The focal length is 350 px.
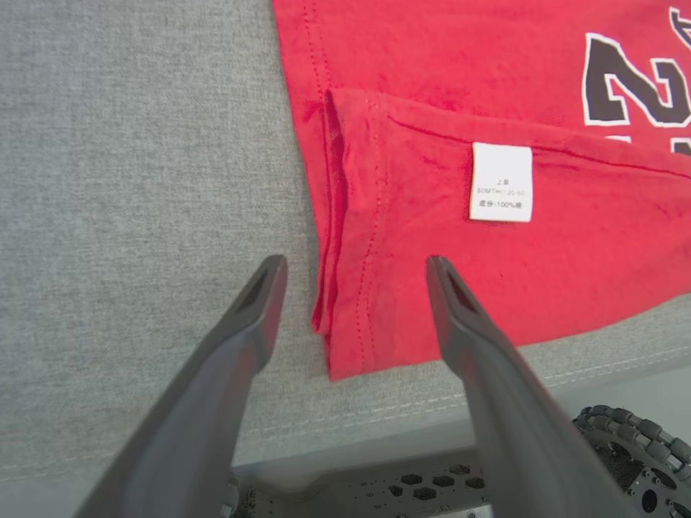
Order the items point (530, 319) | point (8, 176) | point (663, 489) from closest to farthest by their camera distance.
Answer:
point (8, 176) < point (530, 319) < point (663, 489)

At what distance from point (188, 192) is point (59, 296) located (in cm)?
5.6

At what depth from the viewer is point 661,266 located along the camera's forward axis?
0.558 feet

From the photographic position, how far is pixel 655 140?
17.6 cm

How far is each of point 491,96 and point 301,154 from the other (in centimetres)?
9.0

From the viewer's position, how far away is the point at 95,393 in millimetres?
123

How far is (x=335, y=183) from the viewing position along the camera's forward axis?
0.130 metres

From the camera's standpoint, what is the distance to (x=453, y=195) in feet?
0.470

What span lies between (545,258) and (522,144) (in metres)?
0.051

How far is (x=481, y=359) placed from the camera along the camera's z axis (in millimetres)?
73

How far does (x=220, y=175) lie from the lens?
13.0 cm

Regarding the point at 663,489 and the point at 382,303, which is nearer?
the point at 382,303

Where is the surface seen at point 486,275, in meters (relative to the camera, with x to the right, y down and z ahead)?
(0.060, 0.007, 0.149)

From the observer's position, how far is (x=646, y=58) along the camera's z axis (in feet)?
0.588

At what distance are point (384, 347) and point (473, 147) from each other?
0.090 m

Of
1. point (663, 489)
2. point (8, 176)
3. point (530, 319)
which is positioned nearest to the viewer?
point (8, 176)

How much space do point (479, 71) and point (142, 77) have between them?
138 mm

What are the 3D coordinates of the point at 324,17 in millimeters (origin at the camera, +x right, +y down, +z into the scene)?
(-9, -98, 137)

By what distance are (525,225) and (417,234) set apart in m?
0.053

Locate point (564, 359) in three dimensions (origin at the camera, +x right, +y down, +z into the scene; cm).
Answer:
(10.7, 4.9, 17.1)

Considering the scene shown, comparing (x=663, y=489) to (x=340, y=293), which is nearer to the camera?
(x=340, y=293)

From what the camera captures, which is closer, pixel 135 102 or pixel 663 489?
pixel 135 102

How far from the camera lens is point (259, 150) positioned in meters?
0.133
